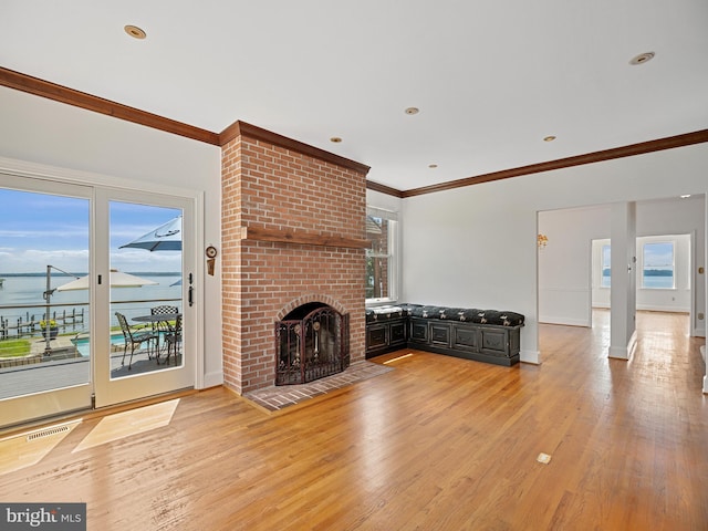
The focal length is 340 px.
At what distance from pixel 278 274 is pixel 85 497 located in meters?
2.29

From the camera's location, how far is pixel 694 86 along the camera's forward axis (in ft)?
8.95

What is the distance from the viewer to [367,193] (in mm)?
5559

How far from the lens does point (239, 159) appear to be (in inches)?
135

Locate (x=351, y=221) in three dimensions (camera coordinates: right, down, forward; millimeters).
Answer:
(-37, -588, 4582)

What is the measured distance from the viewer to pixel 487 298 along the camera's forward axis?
17.2ft

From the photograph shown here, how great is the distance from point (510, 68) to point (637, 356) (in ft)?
16.0

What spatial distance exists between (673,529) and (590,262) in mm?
7167

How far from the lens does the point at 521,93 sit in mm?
2834

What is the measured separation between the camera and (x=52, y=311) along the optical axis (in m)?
2.81

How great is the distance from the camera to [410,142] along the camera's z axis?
392cm

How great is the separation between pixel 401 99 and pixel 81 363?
11.8 ft

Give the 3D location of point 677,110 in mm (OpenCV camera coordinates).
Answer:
(2970, -1427, 3125)

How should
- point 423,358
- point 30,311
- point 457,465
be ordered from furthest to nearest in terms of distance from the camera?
point 423,358 > point 30,311 > point 457,465

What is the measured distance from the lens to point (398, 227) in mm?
6273

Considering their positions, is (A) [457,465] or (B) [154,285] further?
(B) [154,285]

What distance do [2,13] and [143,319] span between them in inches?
93.6

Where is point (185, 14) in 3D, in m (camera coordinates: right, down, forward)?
(-0.97, -1.44, 1.96)

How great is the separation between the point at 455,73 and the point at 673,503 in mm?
3004

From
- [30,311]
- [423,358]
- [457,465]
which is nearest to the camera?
[457,465]

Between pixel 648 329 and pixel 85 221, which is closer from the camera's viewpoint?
pixel 85 221

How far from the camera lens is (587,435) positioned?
265cm

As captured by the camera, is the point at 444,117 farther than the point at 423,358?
No
